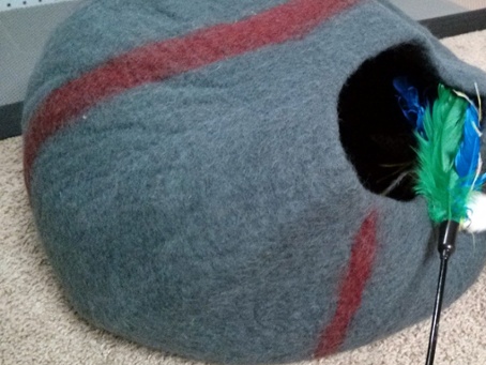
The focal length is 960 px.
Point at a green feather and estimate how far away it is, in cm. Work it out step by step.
Pixel: (442, 157)
Endpoints: (440, 222), (442, 85)
Size in pixels = √((442 - 440)² + (222 - 85)²) = 137 px
Actual size ≈ 12.0 cm
Distance from the camera = focal length · actual size / size in pixels = 960 · 12.0 / 137 = 84.1 cm
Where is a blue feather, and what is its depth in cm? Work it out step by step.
Pixel: (470, 150)
Endpoints: (468, 187), (471, 103)
Size in pixels = √((471 - 468)² + (187 - 103)²) = 84 px
Actual size ≈ 7.5 cm
Distance from the camera = focal length · actual size / size in pixels = 960 · 7.5 / 84 = 85.7 cm
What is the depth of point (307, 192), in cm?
73.7
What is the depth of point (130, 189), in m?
0.76
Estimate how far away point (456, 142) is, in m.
0.85
